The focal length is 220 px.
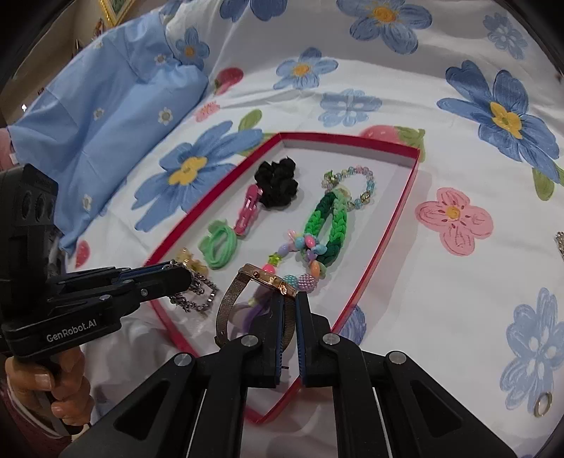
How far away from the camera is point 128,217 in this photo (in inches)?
13.25

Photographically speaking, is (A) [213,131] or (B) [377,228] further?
(A) [213,131]

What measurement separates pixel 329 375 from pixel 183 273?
12.7 centimetres

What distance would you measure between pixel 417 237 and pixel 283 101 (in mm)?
366

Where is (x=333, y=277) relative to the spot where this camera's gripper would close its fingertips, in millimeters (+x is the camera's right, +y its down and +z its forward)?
(37, -8, 41)

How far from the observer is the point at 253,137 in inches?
13.36

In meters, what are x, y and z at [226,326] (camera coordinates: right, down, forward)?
(-0.041, 0.059, 0.139)

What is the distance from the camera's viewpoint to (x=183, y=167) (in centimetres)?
36.9

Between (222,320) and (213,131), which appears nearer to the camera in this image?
(222,320)

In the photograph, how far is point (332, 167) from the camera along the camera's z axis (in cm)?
25.4

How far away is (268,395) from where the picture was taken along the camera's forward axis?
0.125 meters

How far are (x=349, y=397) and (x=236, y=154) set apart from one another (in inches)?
13.58

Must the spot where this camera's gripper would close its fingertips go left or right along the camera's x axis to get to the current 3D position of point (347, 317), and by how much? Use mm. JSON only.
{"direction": "right", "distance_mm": 41}

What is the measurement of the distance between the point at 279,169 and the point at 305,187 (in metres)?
0.039

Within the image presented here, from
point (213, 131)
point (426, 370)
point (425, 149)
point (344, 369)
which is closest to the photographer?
point (344, 369)

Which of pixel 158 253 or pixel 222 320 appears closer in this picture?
pixel 222 320

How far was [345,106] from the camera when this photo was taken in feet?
1.031

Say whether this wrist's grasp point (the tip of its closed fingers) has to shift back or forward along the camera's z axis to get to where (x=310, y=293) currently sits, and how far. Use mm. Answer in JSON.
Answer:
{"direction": "forward", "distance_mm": 38}

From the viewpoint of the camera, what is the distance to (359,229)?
189mm

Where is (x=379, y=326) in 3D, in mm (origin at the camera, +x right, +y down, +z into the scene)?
(66, 60, 135)

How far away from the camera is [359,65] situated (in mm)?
307

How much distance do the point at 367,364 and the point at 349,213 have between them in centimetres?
15.7

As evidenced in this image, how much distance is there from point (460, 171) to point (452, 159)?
0.021 m

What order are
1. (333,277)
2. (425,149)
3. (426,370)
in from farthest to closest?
(425,149)
(333,277)
(426,370)

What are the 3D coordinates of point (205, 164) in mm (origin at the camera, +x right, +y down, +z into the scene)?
(-142, -136, 347)

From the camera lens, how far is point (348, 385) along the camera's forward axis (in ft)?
0.180

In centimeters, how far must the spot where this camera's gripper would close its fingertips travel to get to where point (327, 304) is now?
4.2
